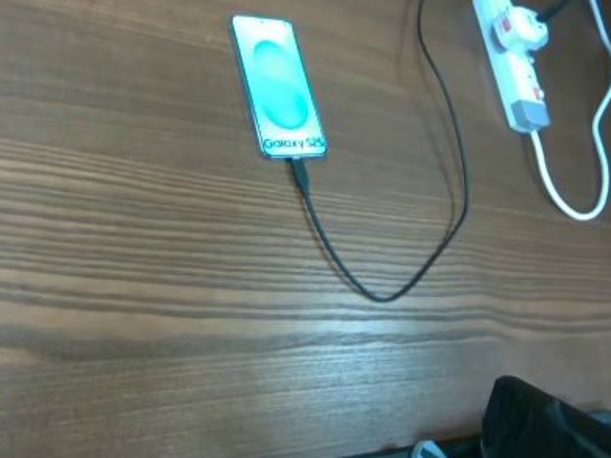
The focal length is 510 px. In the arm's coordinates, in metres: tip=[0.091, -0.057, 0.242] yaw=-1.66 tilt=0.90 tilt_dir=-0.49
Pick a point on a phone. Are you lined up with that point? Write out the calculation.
Phone: pixel (278, 89)
Spot straight below the gripper: (58, 405)
Gap right in the image ≈ 0.160 m
Gap up in the image ≈ 0.278 m
Image right, in the arm's axes = (cos(yaw), sin(yaw)) = (cos(-1.66), sin(-1.66)) = (-0.089, -0.996)
Image up, in the arm's axes = (-sin(yaw), cos(yaw)) = (0.996, -0.089)
Move = gap right × image right + gap up × image up = 0.160 × (-0.089, -0.996) + 0.278 × (0.996, -0.089) = (0.263, -0.184) m
Target = tip + move = (0.091, -0.057) + (0.263, -0.184) = (0.354, -0.241) m
Distance to move = √(0.263² + (-0.184)²) = 0.321 m
Lined up (within 0.02 m)? 0.321 ≥ 0.02, so no
